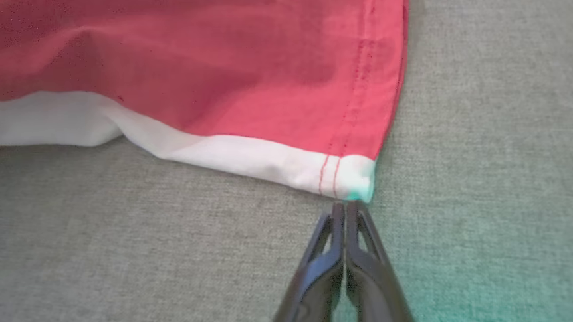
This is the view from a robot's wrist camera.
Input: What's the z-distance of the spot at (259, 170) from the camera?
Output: Somewhere near 12.8 centimetres.
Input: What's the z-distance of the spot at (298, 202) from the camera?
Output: Somewhere near 12.1 centimetres.
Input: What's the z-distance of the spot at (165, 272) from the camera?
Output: Somewhere near 12.0 centimetres.
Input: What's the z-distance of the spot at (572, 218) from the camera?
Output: Somewhere near 9.1 centimetres.
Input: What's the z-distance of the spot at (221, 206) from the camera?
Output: Somewhere near 12.8 centimetres.
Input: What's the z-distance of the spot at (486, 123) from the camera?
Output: Somewhere near 11.8 centimetres.
